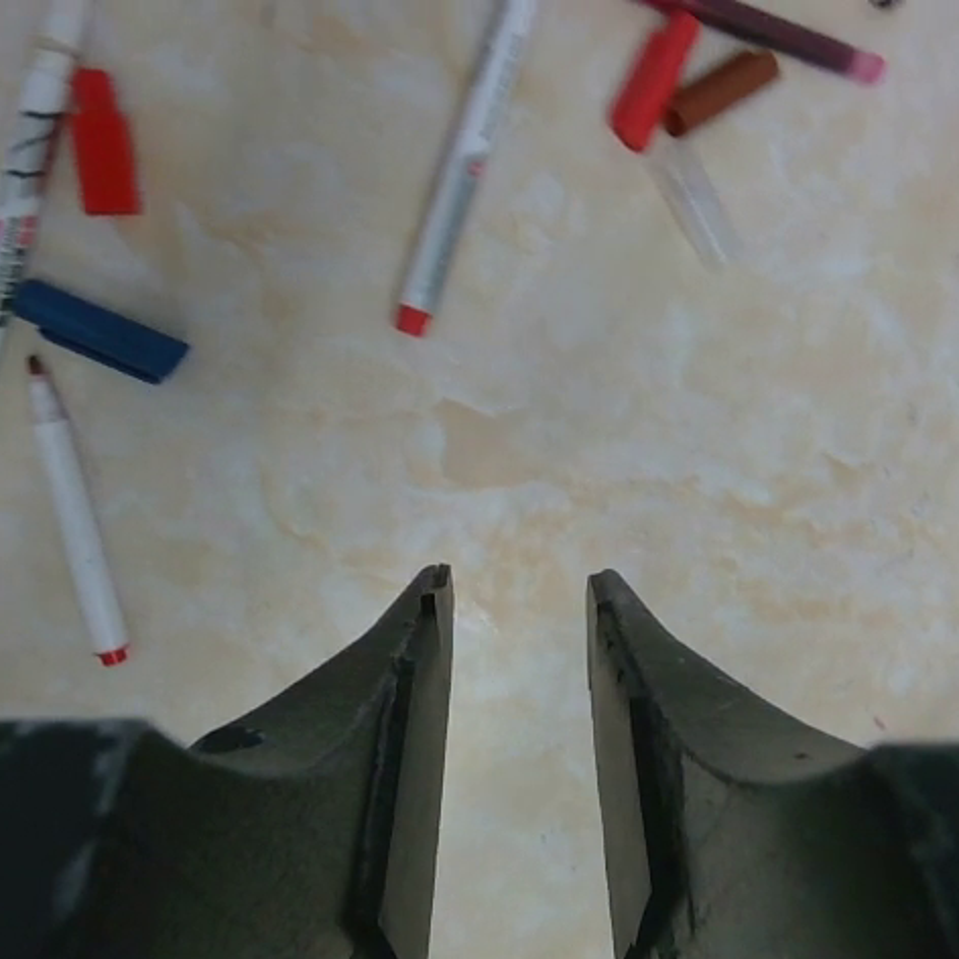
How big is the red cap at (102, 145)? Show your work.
Physical span ≈ 3.4 cm
Edges: (92, 70), (112, 213)
Apparent span = √((112 − 92)² + (213 − 70)²) = 144 px
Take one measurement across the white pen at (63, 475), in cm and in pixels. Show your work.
Physical span ≈ 8.8 cm
Edges: (31, 356), (115, 664)
Apparent span = √((115 − 31)² + (664 − 356)²) = 319 px
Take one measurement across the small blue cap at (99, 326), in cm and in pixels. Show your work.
Physical span ≈ 1.3 cm
Edges: (87, 355), (107, 309)
Apparent span = √((107 − 87)² + (355 − 309)²) = 50 px
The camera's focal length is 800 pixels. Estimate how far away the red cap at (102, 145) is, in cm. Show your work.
Depth = focal length × physical span / apparent span = 800 × 3.4 / 144 = 18.9 cm
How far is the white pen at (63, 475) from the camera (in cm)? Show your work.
Depth = focal length × physical span / apparent span = 800 × 8.8 / 319 = 22.1 cm
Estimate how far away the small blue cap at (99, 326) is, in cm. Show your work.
Depth = focal length × physical span / apparent span = 800 × 1.3 / 50 = 20.8 cm
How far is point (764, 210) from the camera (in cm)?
27.1
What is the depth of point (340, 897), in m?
0.07
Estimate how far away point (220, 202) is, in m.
0.22
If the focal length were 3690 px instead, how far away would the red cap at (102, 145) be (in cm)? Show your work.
Depth = focal length × physical span / apparent span = 3690 × 3.4 / 144 = 87.1 cm
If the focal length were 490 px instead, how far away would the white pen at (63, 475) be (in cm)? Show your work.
Depth = focal length × physical span / apparent span = 490 × 8.8 / 319 = 13.5 cm
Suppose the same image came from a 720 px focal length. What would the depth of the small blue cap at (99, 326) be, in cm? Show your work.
Depth = focal length × physical span / apparent span = 720 × 1.3 / 50 = 18.7 cm
